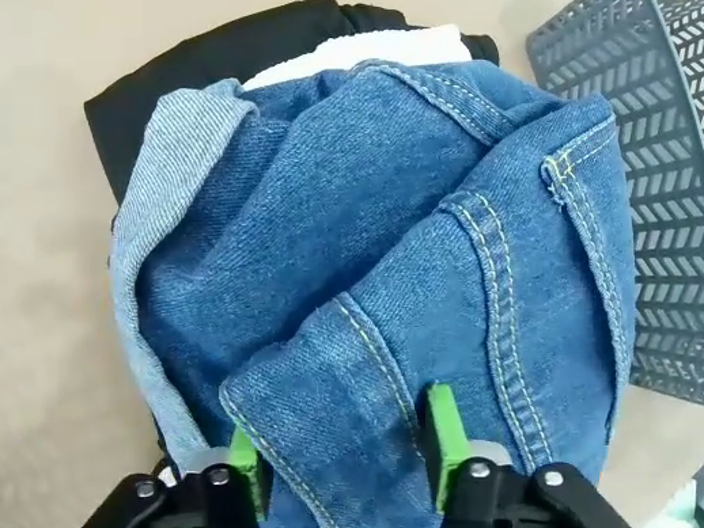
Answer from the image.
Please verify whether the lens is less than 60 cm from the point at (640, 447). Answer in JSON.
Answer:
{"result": true}
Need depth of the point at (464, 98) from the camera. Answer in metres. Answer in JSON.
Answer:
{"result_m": 0.140}
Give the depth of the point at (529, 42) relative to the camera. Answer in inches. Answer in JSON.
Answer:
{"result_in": 12.6}
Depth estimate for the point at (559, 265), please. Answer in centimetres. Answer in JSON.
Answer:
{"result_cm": 14.8}
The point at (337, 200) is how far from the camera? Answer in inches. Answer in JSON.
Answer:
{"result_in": 5.1}
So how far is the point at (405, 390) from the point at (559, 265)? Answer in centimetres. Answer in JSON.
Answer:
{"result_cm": 6.6}
